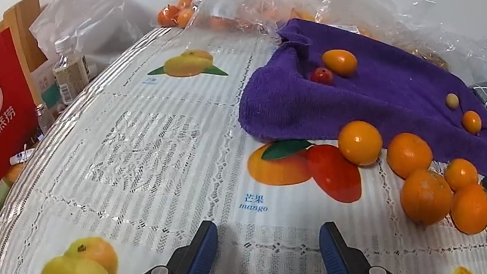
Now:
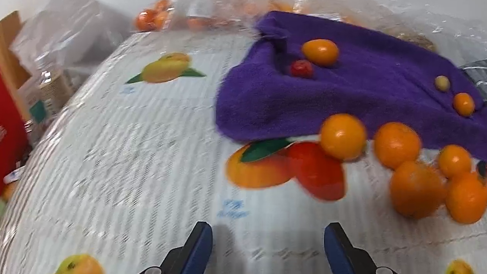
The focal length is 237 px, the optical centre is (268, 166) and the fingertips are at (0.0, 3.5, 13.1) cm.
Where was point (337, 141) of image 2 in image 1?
[354, 146]
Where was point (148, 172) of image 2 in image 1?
[169, 161]
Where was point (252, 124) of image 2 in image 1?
[275, 124]
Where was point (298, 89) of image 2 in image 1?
[320, 95]
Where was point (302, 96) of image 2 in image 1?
[323, 101]
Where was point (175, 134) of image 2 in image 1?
[197, 127]
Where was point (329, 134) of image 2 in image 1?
[348, 139]
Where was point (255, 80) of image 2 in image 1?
[280, 83]
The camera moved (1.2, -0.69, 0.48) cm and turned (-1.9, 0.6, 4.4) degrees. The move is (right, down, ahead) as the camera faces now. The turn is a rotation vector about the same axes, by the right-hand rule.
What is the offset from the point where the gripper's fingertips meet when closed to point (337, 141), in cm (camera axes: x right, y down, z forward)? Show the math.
Match in image 1: (354, 146)
Lens distortion: too large to triangulate
Estimated depth ≈ 15.3 cm
Right of the camera ≈ 4.6 cm
Down from the camera ≈ -1.7 cm
From the fingertips = (right, down, depth) - fingertips = (4.6, -1.7, 15.3) - (0.0, 3.5, 13.1) = (4.6, -5.2, 2.2) cm
Between the fingers? no
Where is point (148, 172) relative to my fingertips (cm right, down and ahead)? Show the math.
Match in image 1: (169, 161)
Lens distortion: too large to triangulate
Estimated depth ≈ 14.5 cm
Right of the camera ≈ -8.1 cm
Down from the camera ≈ 0.4 cm
From the fingertips = (right, down, depth) - fingertips = (-8.1, 0.4, 14.5) - (0.0, 3.5, 13.1) = (-8.1, -3.1, 1.4) cm
Between the fingers? no
